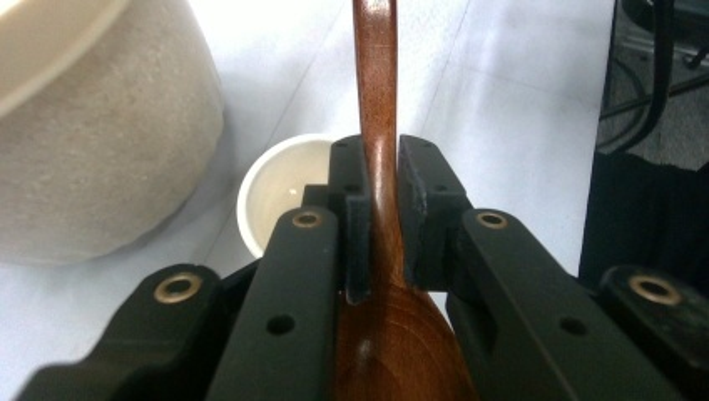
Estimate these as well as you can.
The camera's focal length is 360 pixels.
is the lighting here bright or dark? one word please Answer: bright
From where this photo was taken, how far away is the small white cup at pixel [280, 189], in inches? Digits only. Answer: 6.6
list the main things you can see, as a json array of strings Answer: ["black gripper", "brown wooden spoon", "small white cup", "large beige pot", "white table", "black cables"]
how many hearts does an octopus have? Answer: an octopus has three hearts.
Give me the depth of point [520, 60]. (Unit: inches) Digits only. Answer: 10.3
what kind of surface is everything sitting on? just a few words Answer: a smooth white tabletop
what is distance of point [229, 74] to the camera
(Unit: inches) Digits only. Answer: 10.3
